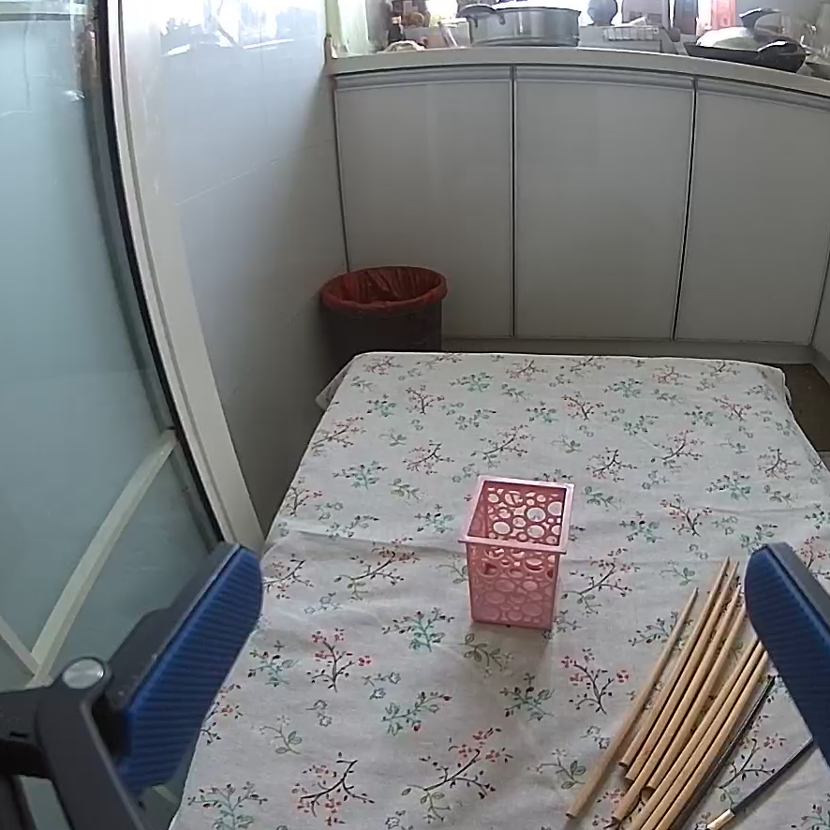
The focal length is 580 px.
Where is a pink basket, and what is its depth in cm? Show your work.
Position in the image: (513, 576)
Opposite edges: (466, 546), (561, 557)
Size in the image = sqrt((561 - 466)**2 + (557 - 546)**2) = 96 px
Physical size ~ 6.8 cm
Depth = focal length * physical size / size in the image = 580 * 6.8 / 96 = 41.1 cm
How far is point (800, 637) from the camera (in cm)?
8.4
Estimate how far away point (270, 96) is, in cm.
82.3
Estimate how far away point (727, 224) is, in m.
1.234
